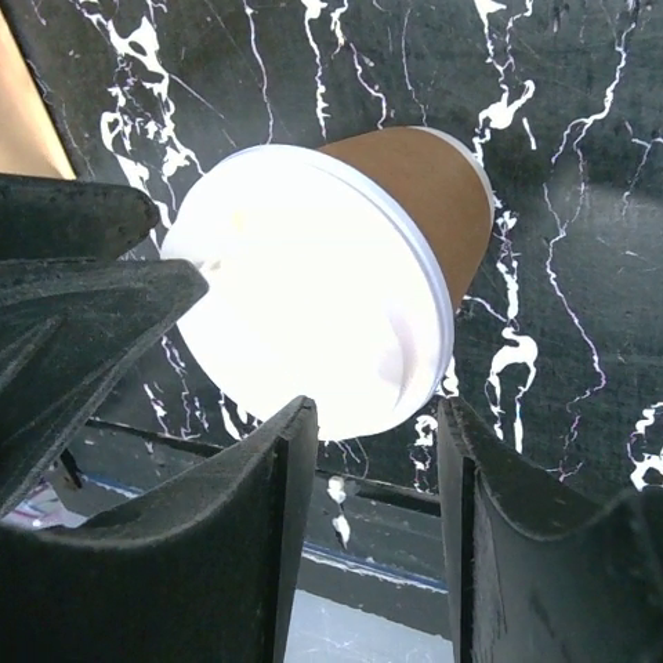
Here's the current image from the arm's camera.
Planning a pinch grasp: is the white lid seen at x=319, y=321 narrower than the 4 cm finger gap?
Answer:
No.
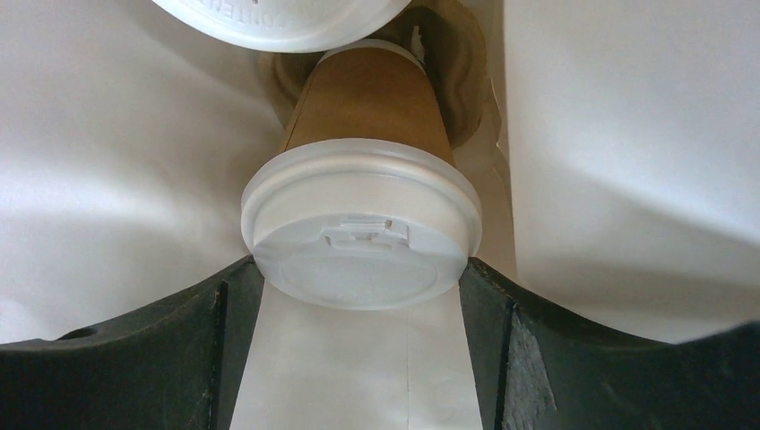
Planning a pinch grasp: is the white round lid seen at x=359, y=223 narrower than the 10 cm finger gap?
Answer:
Yes.
